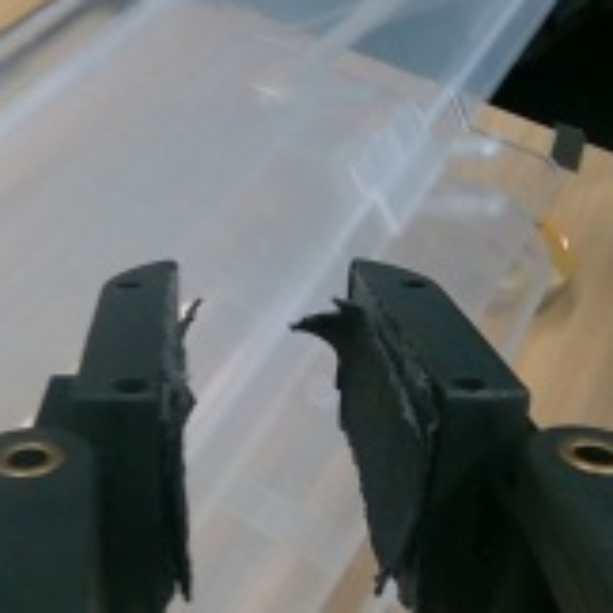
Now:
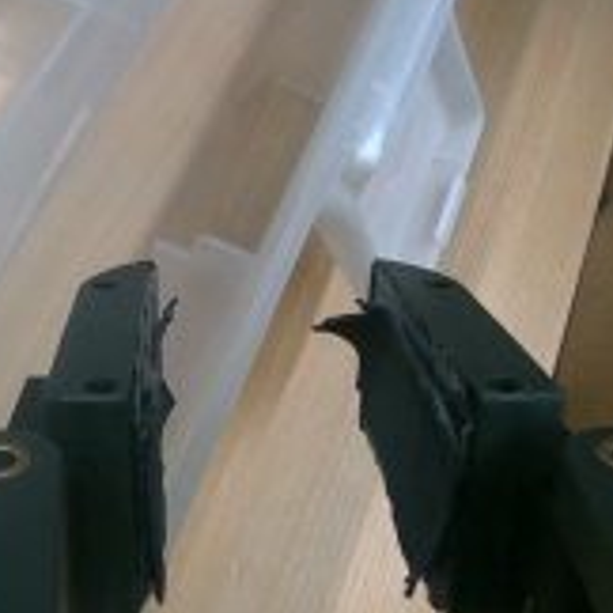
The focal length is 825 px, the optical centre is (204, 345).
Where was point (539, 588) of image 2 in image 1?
on the gripper
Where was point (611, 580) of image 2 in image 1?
on the gripper
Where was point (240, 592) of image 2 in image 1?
out of view
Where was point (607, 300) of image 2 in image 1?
out of view
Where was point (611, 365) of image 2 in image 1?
out of view
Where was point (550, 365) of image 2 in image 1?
out of view
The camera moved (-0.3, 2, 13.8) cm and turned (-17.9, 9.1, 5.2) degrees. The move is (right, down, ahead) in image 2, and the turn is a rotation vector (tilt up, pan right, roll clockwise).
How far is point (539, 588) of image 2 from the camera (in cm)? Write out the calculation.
In image 1: it moves with the camera, so can't triangulate
Estimated depth ≈ 8.0 cm
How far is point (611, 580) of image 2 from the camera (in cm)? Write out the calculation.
In image 1: it moves with the camera, so can't triangulate
Estimated depth ≈ 6.3 cm
